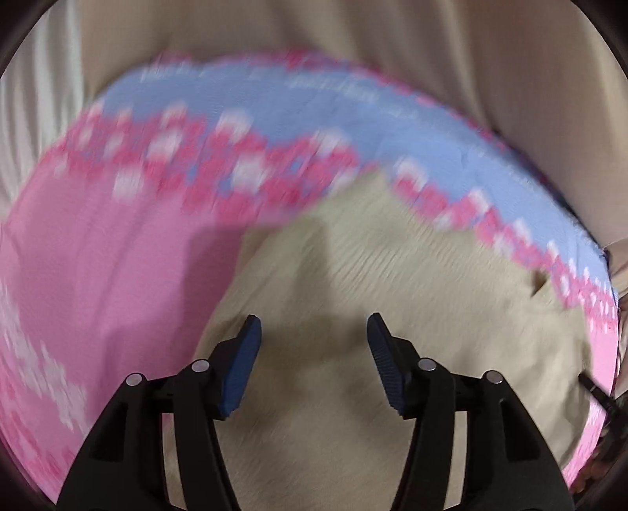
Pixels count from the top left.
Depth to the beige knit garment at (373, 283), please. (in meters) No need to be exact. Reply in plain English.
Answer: From the viewpoint of this photo, the beige knit garment at (373, 283) is 0.15 metres away.
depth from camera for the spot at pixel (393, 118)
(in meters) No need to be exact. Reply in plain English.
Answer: The distance between the lens and the spot at pixel (393, 118) is 0.27 metres.
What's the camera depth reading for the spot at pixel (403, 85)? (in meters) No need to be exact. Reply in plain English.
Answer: Along the camera's viewing axis, the spot at pixel (403, 85) is 0.33 metres out.
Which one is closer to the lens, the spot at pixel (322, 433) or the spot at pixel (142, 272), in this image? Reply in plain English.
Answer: Of the spot at pixel (322, 433) and the spot at pixel (142, 272), the one in front from the camera's view is the spot at pixel (322, 433).
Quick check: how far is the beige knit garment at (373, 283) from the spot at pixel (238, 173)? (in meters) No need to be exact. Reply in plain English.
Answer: Measured point to point, the beige knit garment at (373, 283) and the spot at pixel (238, 173) are 0.14 metres apart.
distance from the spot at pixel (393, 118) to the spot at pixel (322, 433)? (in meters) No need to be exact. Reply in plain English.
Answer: The estimated distance from the spot at pixel (322, 433) to the spot at pixel (393, 118) is 0.34 metres.
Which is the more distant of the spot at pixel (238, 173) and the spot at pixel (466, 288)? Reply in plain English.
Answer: As for the spot at pixel (238, 173) and the spot at pixel (466, 288), the farther away is the spot at pixel (238, 173).
